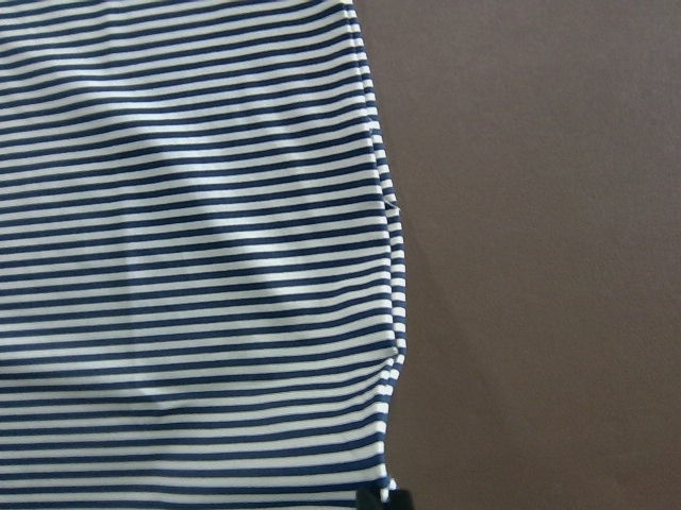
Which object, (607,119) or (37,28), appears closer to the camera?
(607,119)

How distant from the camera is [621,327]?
0.634 ft

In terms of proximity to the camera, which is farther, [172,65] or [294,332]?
[172,65]

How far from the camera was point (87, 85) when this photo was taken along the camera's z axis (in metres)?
0.22

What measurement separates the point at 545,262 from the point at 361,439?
0.10 metres

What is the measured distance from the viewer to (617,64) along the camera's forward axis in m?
0.20

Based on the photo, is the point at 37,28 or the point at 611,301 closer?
the point at 611,301

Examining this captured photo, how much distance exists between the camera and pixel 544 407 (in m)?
0.19

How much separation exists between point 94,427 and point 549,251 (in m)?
0.20

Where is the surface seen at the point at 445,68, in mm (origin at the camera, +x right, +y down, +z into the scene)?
(44, -79, 209)

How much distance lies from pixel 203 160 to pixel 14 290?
4.06 inches

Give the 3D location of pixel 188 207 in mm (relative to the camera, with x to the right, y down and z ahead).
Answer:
(-66, -20, 211)

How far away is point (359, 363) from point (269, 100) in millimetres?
120

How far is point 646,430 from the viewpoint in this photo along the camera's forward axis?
0.19 m

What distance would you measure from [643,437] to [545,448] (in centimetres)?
3.7

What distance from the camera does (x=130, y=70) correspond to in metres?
0.23

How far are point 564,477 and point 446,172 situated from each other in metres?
0.13

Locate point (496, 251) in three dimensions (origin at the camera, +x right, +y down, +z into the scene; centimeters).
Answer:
(6.3, -0.1, 20.1)

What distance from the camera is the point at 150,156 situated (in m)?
0.21

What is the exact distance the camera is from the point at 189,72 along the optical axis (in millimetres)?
225

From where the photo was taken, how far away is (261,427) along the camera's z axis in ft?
0.64
